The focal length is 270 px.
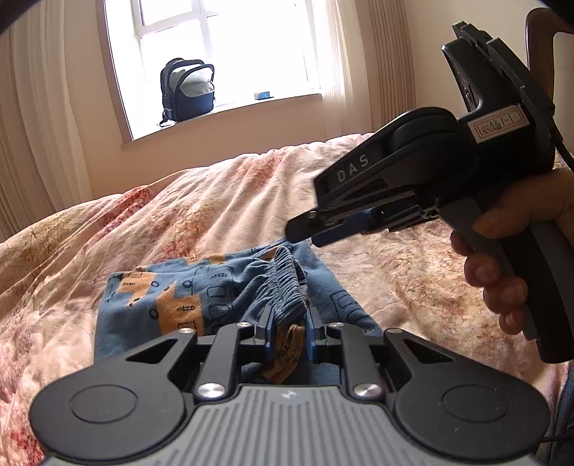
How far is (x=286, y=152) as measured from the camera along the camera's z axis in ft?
1.638

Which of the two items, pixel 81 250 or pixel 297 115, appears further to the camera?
pixel 297 115

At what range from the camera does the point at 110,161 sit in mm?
1368

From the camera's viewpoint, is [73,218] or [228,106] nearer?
[73,218]

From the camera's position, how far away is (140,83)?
158.5 centimetres

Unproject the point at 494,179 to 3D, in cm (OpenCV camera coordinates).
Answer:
(9.3, -3.2, 9.2)

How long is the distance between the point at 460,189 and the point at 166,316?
0.210 metres

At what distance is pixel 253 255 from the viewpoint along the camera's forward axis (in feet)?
0.962

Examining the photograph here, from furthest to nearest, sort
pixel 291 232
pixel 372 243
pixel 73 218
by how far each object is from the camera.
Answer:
pixel 73 218
pixel 372 243
pixel 291 232

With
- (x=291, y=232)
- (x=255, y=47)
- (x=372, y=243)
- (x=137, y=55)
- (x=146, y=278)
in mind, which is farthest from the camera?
(x=255, y=47)

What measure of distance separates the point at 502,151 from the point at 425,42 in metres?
1.729

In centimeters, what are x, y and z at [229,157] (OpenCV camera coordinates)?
(-38.2, -57.8, 159.2)

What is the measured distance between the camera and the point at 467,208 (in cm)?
10.6

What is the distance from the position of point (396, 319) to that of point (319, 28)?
176.4 cm

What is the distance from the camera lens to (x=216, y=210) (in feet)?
1.251

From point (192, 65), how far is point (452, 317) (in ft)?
6.109

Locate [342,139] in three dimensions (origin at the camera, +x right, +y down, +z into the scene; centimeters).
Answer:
(11.3, -23.4, 53.0)

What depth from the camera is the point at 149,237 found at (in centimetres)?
34.9

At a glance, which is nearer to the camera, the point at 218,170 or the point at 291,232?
the point at 291,232

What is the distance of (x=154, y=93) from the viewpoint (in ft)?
5.641

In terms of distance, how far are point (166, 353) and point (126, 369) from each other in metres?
0.021

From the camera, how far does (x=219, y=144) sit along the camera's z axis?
153.9cm

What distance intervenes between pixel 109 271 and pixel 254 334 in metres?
0.312
